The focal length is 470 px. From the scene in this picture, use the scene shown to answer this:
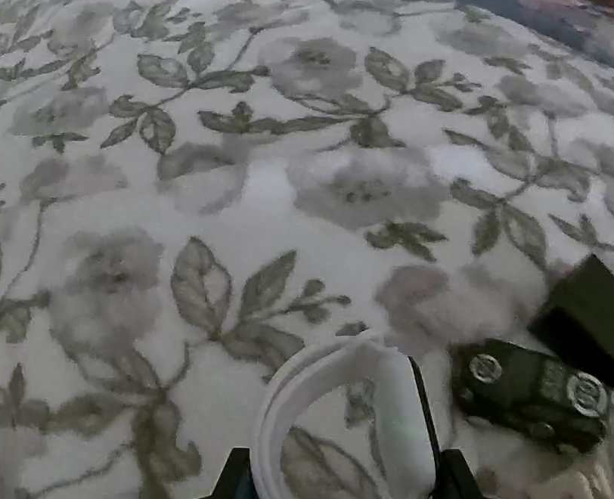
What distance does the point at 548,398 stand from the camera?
0.489 ft

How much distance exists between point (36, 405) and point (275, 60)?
241 millimetres

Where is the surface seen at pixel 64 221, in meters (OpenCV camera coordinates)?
(-0.123, -0.019, 0.215)

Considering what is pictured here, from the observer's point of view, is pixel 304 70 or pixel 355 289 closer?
pixel 355 289

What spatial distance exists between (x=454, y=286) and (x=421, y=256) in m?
0.020

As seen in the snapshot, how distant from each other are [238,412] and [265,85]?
0.631 ft

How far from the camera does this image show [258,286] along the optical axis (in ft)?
0.651

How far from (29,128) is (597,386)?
0.340m

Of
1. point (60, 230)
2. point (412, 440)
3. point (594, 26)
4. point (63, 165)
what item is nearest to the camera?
point (412, 440)

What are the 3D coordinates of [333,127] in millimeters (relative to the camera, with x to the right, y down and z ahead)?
(14, -68, 252)

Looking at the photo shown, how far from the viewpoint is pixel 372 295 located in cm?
19.8

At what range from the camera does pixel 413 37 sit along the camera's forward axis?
1.018 ft

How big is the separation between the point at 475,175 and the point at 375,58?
0.375 feet

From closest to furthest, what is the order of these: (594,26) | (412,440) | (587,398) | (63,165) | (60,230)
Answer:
(412,440) → (587,398) → (60,230) → (63,165) → (594,26)

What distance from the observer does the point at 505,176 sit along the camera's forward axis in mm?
233

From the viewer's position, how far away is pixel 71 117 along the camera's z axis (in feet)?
0.854

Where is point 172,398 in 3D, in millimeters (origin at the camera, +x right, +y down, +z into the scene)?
(-54, 57, 172)

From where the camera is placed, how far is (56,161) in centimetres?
23.9

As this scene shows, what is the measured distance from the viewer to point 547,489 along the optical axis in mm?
148

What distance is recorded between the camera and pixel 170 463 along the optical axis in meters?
0.158

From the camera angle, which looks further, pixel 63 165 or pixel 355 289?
pixel 63 165

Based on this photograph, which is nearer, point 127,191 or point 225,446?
point 225,446

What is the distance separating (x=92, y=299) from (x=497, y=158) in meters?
0.214
